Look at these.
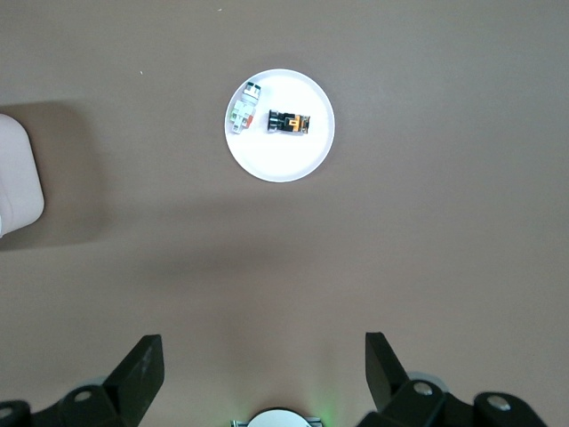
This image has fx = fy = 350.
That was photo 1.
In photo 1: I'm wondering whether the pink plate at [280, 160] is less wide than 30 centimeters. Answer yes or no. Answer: yes
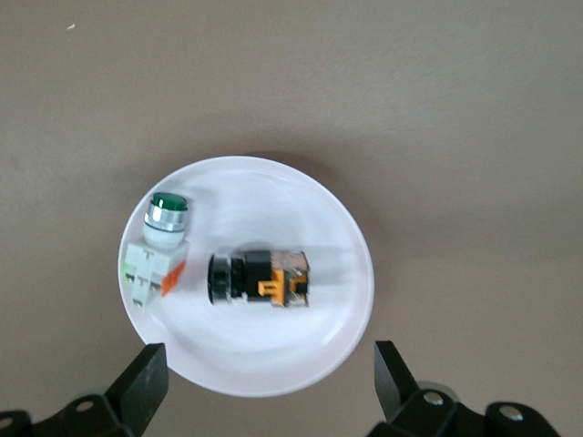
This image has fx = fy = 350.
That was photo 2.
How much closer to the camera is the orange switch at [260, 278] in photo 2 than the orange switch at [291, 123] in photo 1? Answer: 33 centimeters
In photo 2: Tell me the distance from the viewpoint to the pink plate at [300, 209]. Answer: 25 centimeters
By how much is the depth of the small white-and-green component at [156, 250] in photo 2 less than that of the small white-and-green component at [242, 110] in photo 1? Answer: 32 centimeters
